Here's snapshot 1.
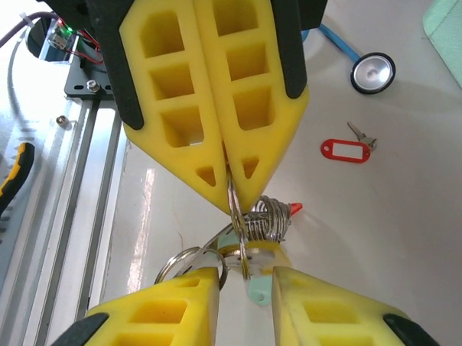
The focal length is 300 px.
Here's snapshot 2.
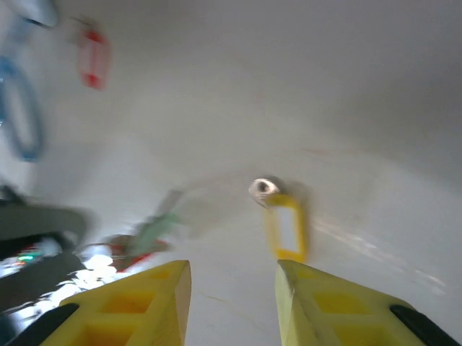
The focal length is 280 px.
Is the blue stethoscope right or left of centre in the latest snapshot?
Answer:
Left
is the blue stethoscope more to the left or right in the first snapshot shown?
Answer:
Right
